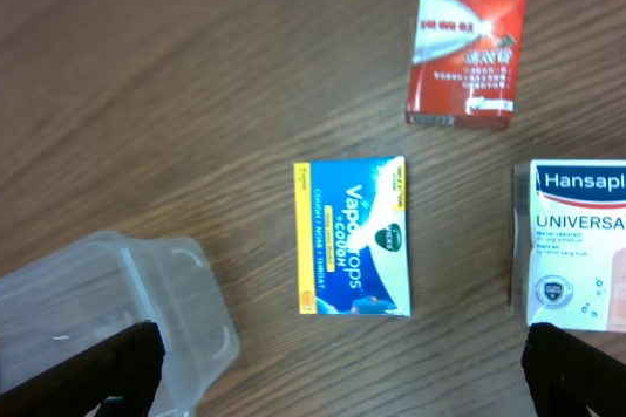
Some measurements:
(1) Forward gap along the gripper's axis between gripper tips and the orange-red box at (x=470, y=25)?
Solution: Looks like 21.0 centimetres.
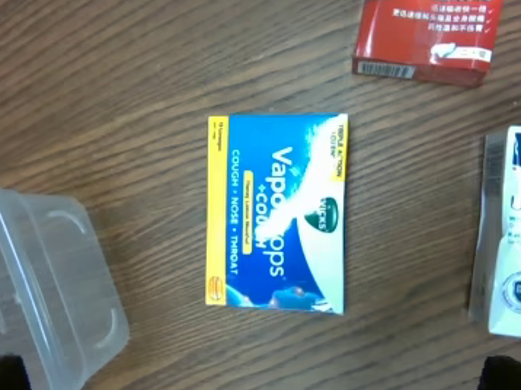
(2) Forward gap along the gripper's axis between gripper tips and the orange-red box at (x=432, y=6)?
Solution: Looks like 19.9 centimetres.
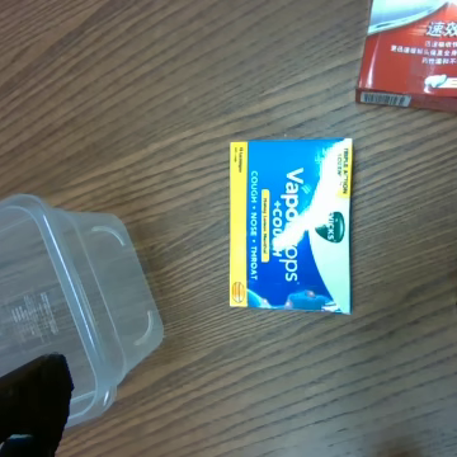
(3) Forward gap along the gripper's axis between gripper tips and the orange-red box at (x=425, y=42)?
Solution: Looks like 19.8 centimetres.
